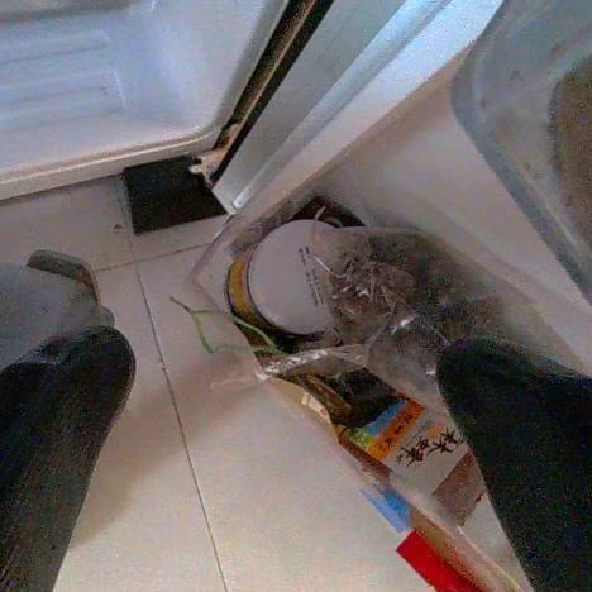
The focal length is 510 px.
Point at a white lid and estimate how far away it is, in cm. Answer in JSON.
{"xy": [286, 291], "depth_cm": 35.0}
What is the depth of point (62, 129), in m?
0.441
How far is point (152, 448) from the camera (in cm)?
53.1
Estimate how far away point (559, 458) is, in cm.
7.0
